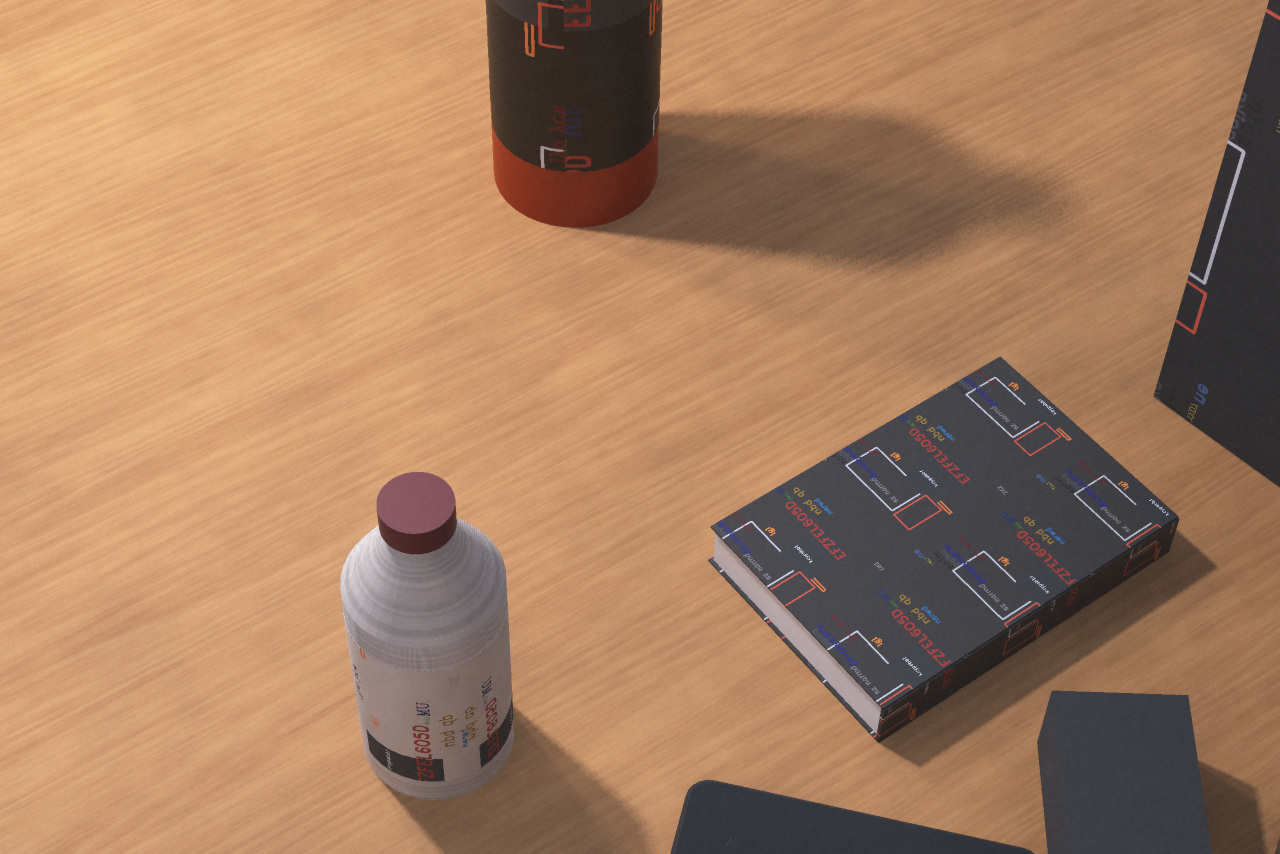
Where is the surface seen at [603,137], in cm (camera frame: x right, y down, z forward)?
(-1.8, -14.6, 113.6)

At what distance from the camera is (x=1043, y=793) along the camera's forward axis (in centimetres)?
96.3

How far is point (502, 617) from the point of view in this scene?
897 mm

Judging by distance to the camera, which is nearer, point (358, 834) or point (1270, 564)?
point (358, 834)

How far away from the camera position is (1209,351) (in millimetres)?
1063

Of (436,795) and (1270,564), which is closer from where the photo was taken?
(436,795)

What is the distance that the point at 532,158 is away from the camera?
1.151m

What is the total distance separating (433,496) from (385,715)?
0.367 ft

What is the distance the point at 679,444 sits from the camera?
1088 millimetres

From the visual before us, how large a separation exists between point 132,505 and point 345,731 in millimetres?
166

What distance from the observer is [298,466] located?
3.529 ft

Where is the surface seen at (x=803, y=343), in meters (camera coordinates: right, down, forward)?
(0.082, -0.042, 1.132)

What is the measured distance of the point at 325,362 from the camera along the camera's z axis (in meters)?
1.119

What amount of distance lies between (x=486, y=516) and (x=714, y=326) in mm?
165

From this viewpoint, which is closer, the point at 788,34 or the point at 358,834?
the point at 358,834

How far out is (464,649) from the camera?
2.893 ft

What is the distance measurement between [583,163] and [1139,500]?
328 millimetres
